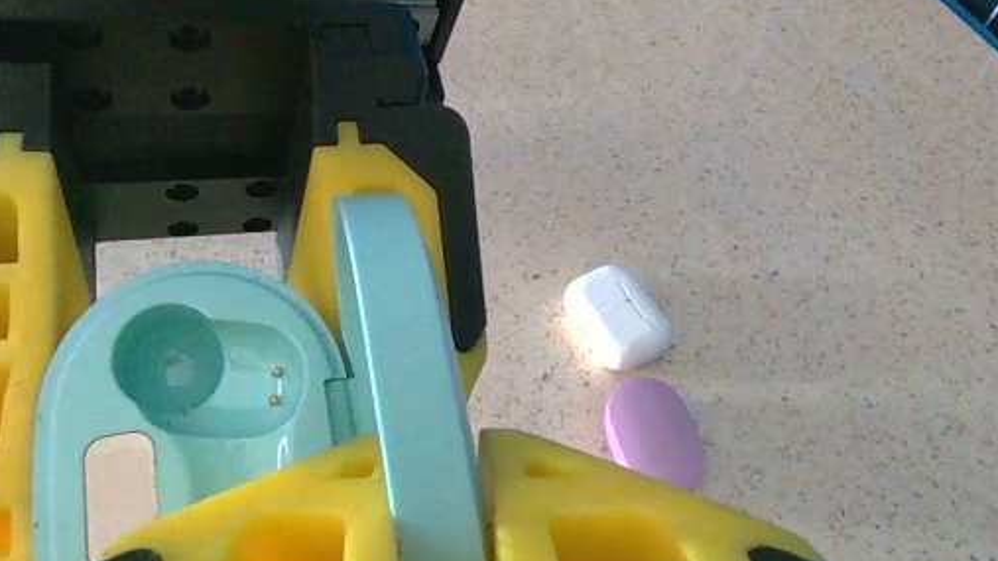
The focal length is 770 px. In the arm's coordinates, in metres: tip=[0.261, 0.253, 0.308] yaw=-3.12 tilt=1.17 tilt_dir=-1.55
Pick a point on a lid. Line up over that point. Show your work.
Lid: pixel (406, 371)
Going straight down, the gripper lands at: (449, 467)
Offset right in the image ≈ -0.004 m
Offset up in the image ≈ 0.000 m
Image right, in the arm's axes = (cos(yaw), sin(yaw)) = (cos(-3.12), sin(-3.12)) = (-1.000, -0.022)
Image up, in the arm's axes = (-sin(yaw), cos(yaw)) = (0.022, -1.000)
Move = offset right * image right + offset up * image up = -0.004 * (-1.000, -0.022) + 0.000 * (0.022, -1.000) = (0.004, 0.000) m
New position = tip + move = (0.261, 0.253) + (0.004, 0.000) = (0.265, 0.253) m
Length of the move = sqrt(0.004^2 + 0.000^2) = 0.004 m
Lined up before the move (within 0.02 m)? 0.004 < 0.02, so yes
